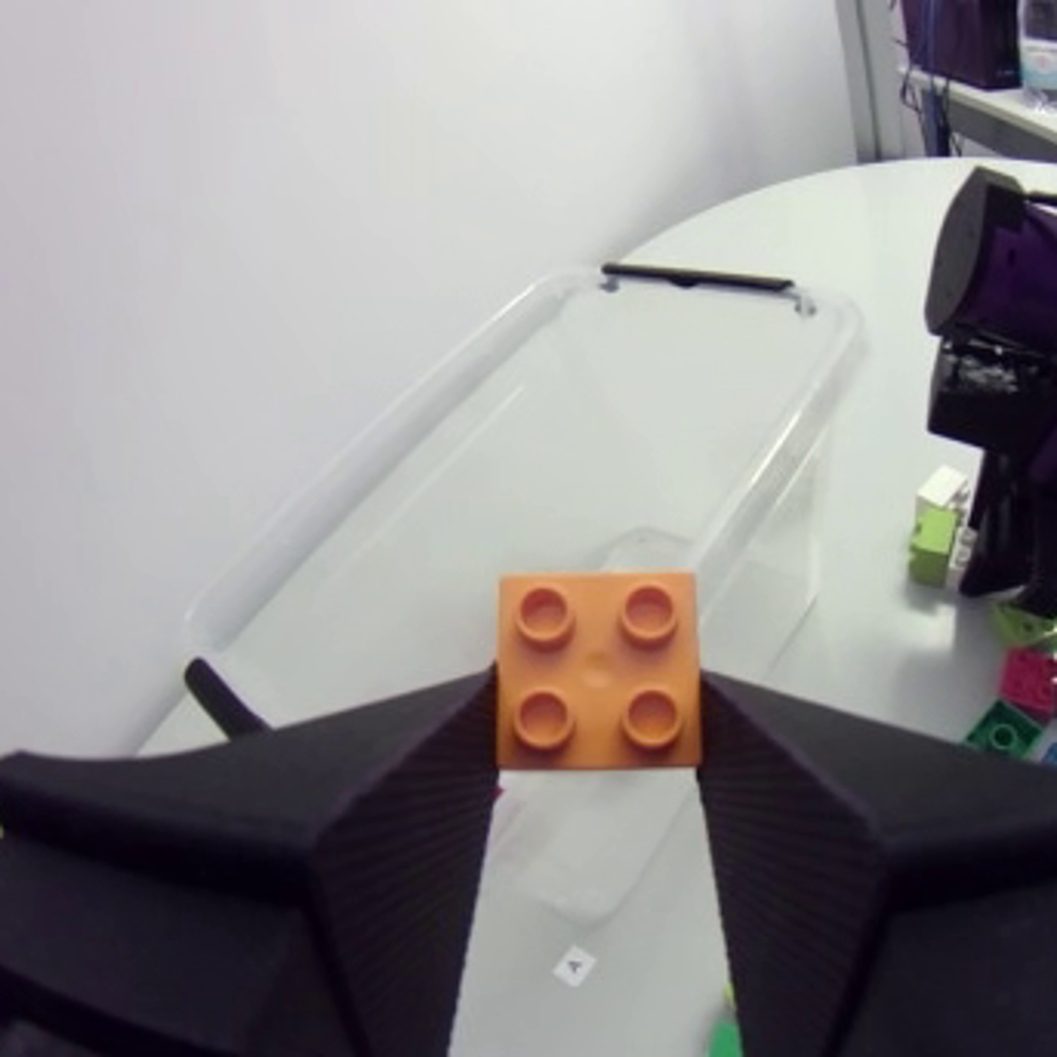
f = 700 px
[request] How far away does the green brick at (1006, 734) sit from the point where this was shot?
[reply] 280 millimetres
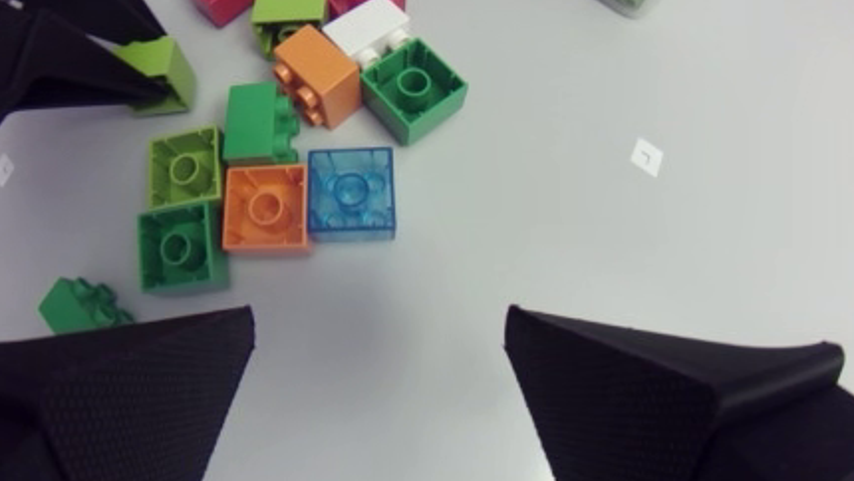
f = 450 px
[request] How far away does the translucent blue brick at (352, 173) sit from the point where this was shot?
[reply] 166 millimetres
